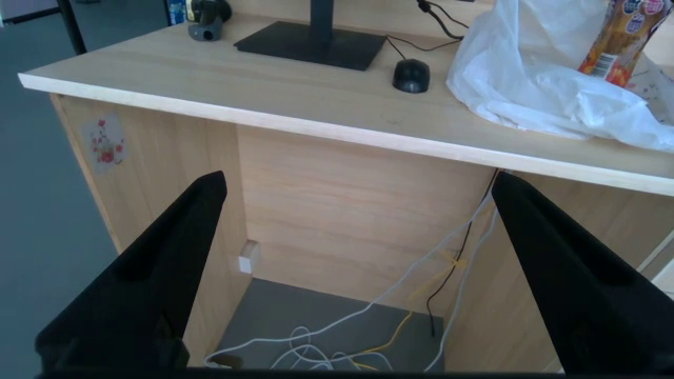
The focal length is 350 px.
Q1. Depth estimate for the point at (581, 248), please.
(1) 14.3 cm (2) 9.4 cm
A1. 2

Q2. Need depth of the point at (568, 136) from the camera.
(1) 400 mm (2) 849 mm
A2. 1

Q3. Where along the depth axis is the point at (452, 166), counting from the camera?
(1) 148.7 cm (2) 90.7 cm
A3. 2

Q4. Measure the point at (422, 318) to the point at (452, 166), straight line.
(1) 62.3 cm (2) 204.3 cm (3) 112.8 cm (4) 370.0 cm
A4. 1

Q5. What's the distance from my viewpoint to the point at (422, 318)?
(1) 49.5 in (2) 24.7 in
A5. 1

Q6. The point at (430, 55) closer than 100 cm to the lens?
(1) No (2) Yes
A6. 2

